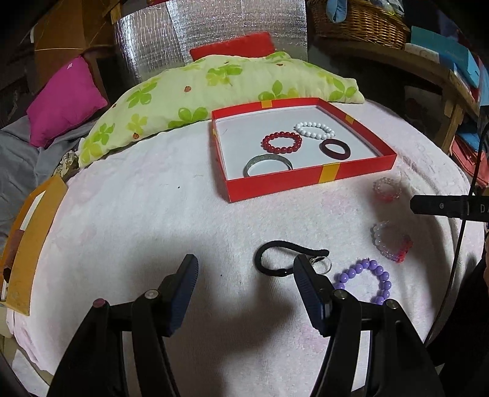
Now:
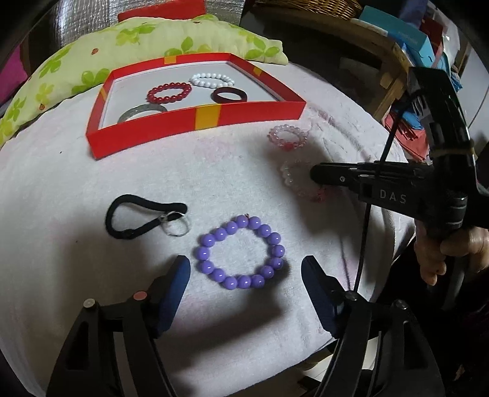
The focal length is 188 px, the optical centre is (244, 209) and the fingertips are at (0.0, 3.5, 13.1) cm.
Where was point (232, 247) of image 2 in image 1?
[358, 282]
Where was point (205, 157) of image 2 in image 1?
[332, 210]
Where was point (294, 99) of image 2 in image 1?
[388, 152]
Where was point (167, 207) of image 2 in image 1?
[316, 253]
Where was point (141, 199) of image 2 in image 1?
[295, 245]
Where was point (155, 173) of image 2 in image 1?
[293, 222]
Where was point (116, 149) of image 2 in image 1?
[251, 196]
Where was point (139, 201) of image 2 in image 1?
[292, 247]
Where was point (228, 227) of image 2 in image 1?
[357, 268]
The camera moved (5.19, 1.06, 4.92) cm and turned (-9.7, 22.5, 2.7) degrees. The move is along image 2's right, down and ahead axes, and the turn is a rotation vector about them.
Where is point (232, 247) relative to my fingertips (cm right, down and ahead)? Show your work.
Same point in image 1: (358, 282)
Lens distortion: too large to triangulate
Depth ≈ 13.1 cm
Right of the camera = (x - centre x) · depth / focal length = (232 - 244) · 13.1 / 188 = -0.8 cm
Down from the camera = (y - centre y) · depth / focal length = (247 - 209) · 13.1 / 188 = 2.6 cm
From the fingertips = (right, down, depth) - fingertips = (-0.8, 2.6, 13.1) - (0.0, 3.5, 13.1) = (-0.8, -0.9, 0.0) cm
Between the fingers? yes
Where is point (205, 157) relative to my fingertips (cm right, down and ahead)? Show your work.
Same point in image 1: (332, 210)
Lens distortion: too large to triangulate
Depth ≈ 16.6 cm
Right of the camera ≈ -3.6 cm
Down from the camera ≈ -4.8 cm
From the fingertips = (right, down, depth) - fingertips = (-3.6, -4.8, 16.6) - (0.0, 3.5, 13.1) = (-3.6, -8.3, 3.5) cm
Between the fingers? no
